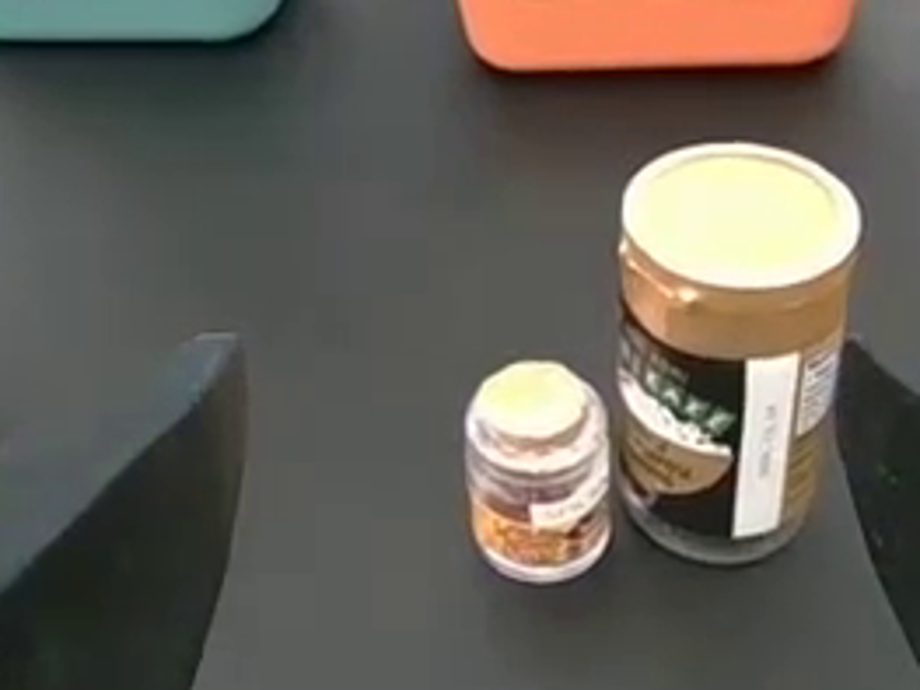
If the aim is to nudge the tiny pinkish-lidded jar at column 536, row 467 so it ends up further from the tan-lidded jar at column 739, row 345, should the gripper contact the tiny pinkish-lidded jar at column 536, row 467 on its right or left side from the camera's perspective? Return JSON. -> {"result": "right"}
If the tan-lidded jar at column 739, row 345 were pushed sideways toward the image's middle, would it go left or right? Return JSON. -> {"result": "left"}
